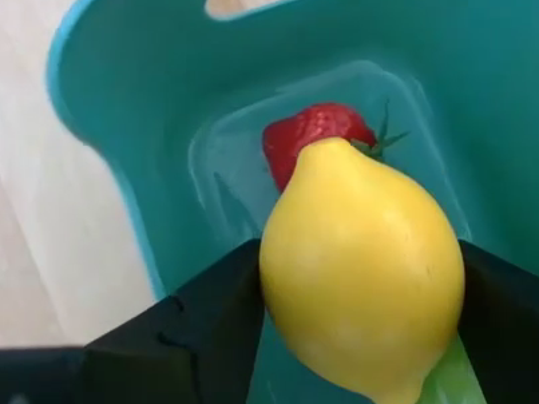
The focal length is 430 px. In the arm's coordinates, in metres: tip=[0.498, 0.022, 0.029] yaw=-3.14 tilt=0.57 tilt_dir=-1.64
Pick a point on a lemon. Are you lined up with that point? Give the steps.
Lemon: pixel (361, 289)
Where the gripper would land: (361, 263)
Gap right in the picture ~ -0.004 m
Gap up in the picture ~ -0.006 m
Picture right, in the arm's axes = (cos(yaw), sin(yaw)) = (cos(-3.14), sin(-3.14)) = (-1.000, -0.002)
Picture up, in the arm's axes = (-sin(yaw), cos(yaw)) = (0.002, -1.000)
Move = gap right * picture right + gap up * picture up = -0.004 * (-1.000, -0.002) + (-0.006) * (0.002, -1.000) = (0.004, 0.006) m
Target = tip + move = (0.498, 0.022) + (0.004, 0.006) = (0.502, 0.028) m
Distance to move = sqrt(0.004**2 + 0.006**2) = 0.007 m
Lined up (within 0.02 m)? 0.007 < 0.02, so yes
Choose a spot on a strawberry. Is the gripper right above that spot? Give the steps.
Strawberry: pixel (313, 122)
Where the gripper would land: (361, 263)
Gap right in the picture ~ -0.012 m
Gap up in the picture ~ 0.040 m
Picture right, in the arm's axes = (cos(yaw), sin(yaw)) = (cos(-3.14), sin(-3.14)) = (-1.000, -0.002)
Picture up, in the arm's axes = (-sin(yaw), cos(yaw)) = (0.002, -1.000)
Move = gap right * picture right + gap up * picture up = -0.012 * (-1.000, -0.002) + 0.040 * (0.002, -1.000) = (0.012, -0.040) m
Target = tip + move = (0.498, 0.022) + (0.012, -0.040) = (0.510, -0.018) m
Distance to move = sqrt(0.012**2 + (-0.040)**2) = 0.042 m
Lined up (within 0.02 m)? 0.042 >= 0.02, so no
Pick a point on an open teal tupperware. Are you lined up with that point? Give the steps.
Open teal tupperware: pixel (111, 118)
Where the gripper would land: (361, 263)
Gap right in the picture ~ -0.061 m
Gap up in the picture ~ 0.034 m
Picture right, in the arm's axes = (cos(yaw), sin(yaw)) = (cos(-3.14), sin(-3.14)) = (-1.000, -0.002)
Picture up, in the arm's axes = (-sin(yaw), cos(yaw)) = (0.002, -1.000)
Move = gap right * picture right + gap up * picture up = -0.061 * (-1.000, -0.002) + 0.034 * (0.002, -1.000) = (0.061, -0.034) m
Target = tip + move = (0.498, 0.022) + (0.061, -0.034) = (0.559, -0.012) m
Distance to move = sqrt(0.061**2 + (-0.034)**2) = 0.070 m
Lined up (within 0.02 m)? 0.070 >= 0.02, so no
